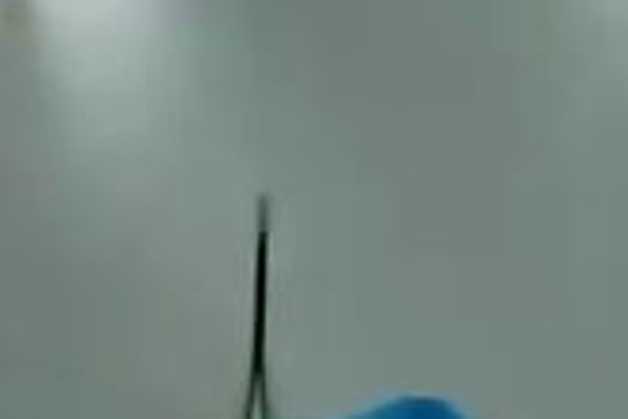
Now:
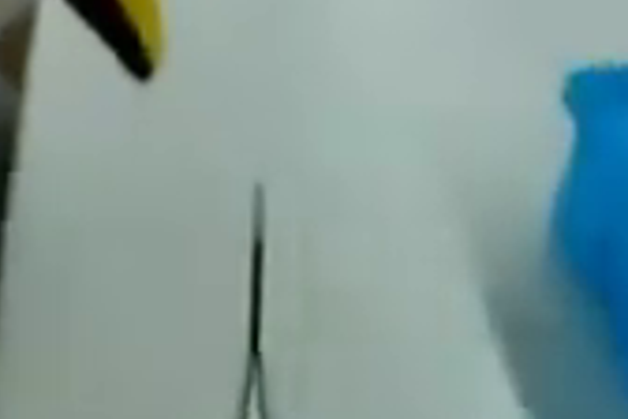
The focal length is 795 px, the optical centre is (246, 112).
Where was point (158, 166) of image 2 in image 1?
out of view
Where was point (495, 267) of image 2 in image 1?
out of view
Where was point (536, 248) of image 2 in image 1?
out of view
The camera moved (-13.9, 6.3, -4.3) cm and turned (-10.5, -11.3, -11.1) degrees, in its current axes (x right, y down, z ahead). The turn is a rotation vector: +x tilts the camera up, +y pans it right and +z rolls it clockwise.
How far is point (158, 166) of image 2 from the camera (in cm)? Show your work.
Same point in image 1: out of view, so can't triangulate
Estimated depth ≈ 26.7 cm
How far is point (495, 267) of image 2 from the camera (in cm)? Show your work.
Same point in image 1: out of view, so can't triangulate
Estimated depth ≈ 22.7 cm
